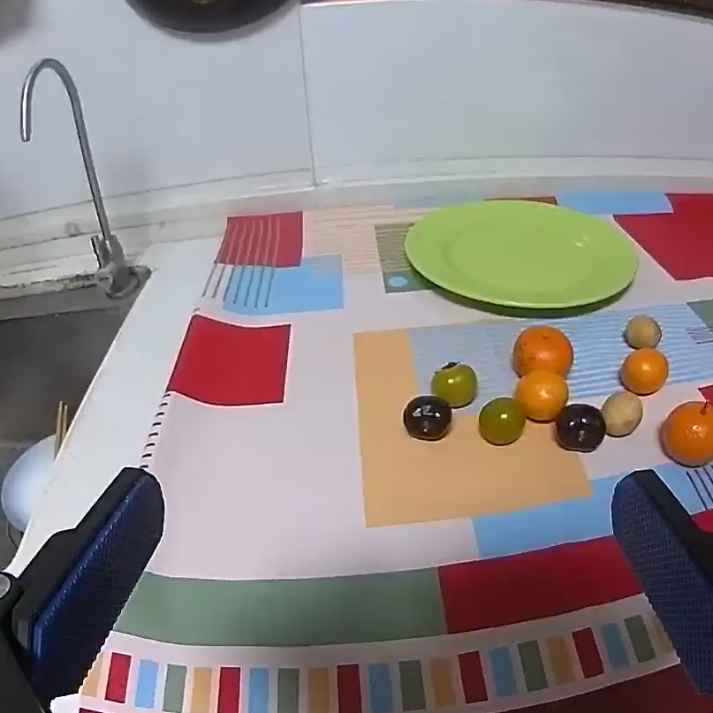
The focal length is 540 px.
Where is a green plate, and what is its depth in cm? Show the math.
Pixel: (524, 255)
Opposite edges: (404, 247), (638, 262)
Size in pixels = √((638 − 404)² + (262 − 247)²) = 234 px
Real size ≈ 22.1 cm
Depth = focal length × real size ÷ size in pixels = 540 × 22.1 ÷ 234 = 51.0 cm
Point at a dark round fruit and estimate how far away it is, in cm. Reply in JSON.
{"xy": [426, 414], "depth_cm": 31.6}
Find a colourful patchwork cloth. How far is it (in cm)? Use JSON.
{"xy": [357, 610], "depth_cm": 23.0}
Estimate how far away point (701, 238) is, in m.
0.54
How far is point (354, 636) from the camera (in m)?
0.22
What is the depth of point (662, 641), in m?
0.20
